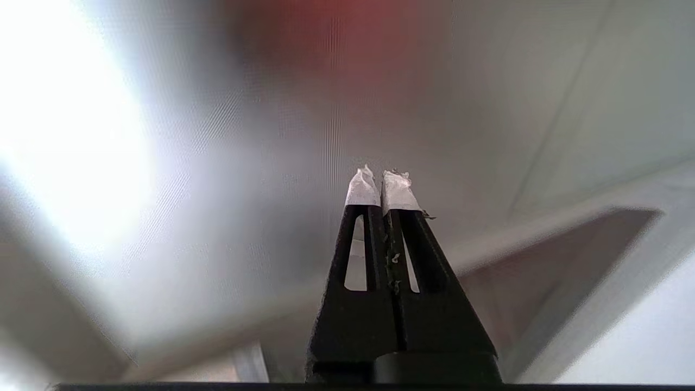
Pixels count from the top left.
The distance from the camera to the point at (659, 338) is 47.6 cm.
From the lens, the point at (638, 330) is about 50.1 cm away.
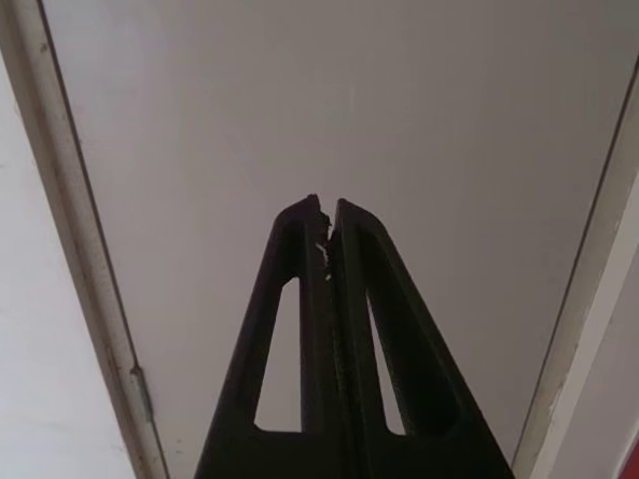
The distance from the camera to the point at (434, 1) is 57.8 cm.
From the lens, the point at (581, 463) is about 93.8 cm away.
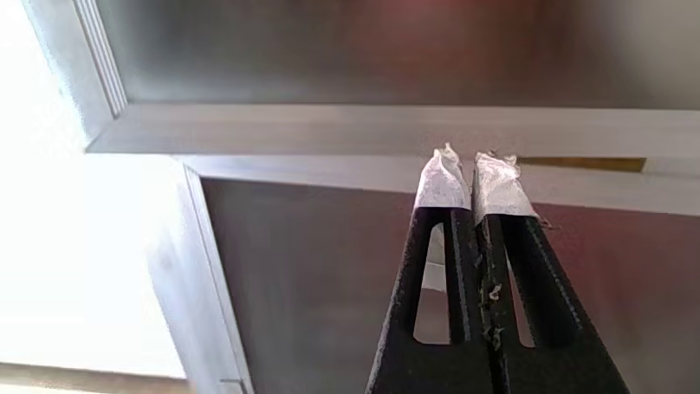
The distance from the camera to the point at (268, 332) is 54.8 cm.
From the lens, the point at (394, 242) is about 44.8 cm away.
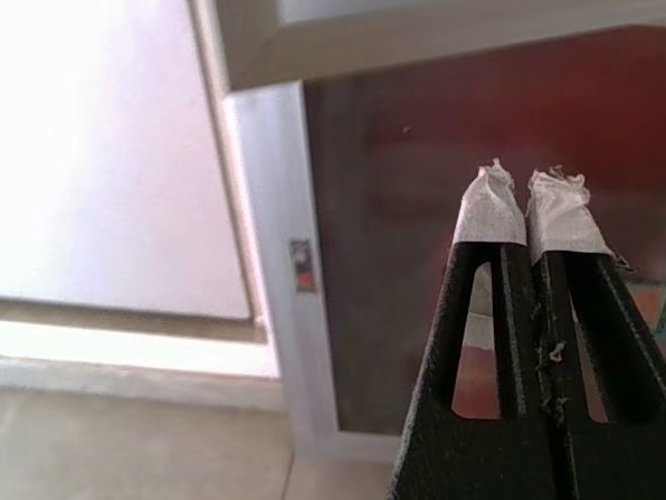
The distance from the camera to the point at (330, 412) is 105.2 cm.
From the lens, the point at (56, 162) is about 113.6 cm away.
